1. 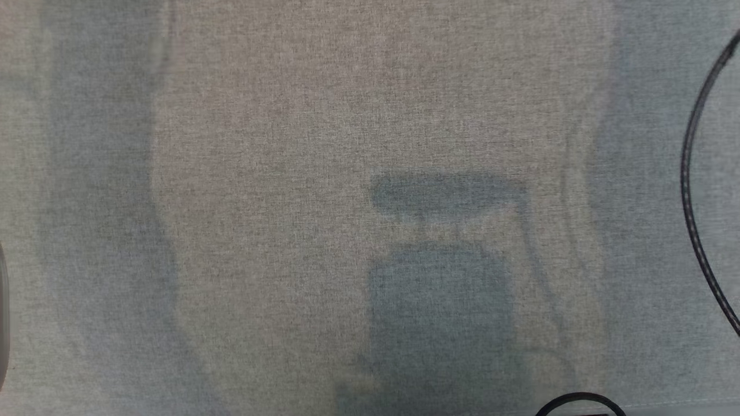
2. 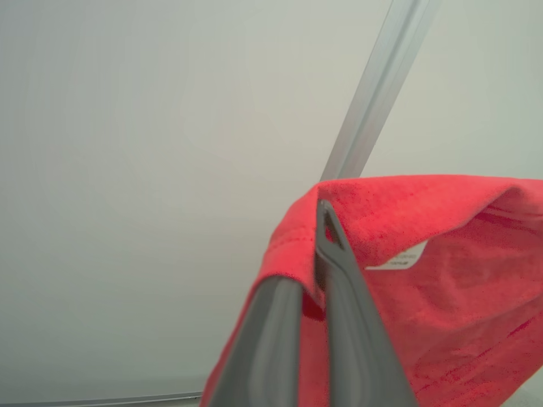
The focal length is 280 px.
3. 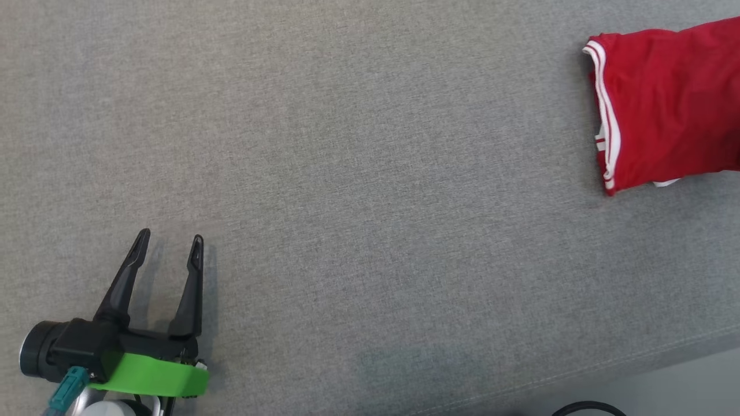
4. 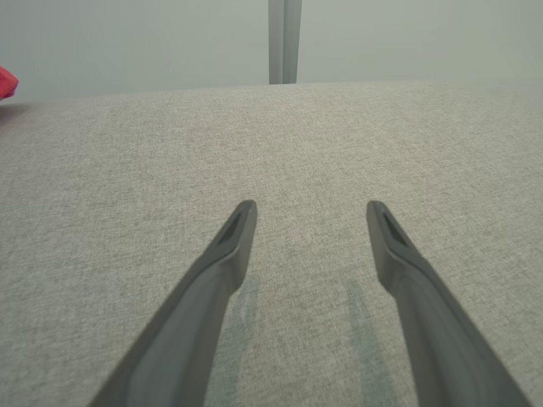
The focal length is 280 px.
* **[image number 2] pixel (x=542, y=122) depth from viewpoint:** 47.1 centimetres
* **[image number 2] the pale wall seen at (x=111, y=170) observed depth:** 36.2 centimetres
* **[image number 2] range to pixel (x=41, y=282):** 41.1 centimetres
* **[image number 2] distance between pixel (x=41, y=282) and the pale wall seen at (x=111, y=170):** 20.2 centimetres
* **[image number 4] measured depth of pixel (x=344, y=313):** 12.0 centimetres
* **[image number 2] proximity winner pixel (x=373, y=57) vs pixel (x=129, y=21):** pixel (x=129, y=21)
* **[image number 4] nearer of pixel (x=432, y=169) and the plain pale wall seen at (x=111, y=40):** pixel (x=432, y=169)
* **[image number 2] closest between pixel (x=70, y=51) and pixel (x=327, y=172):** pixel (x=70, y=51)
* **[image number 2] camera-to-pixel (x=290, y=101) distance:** 36.6 centimetres
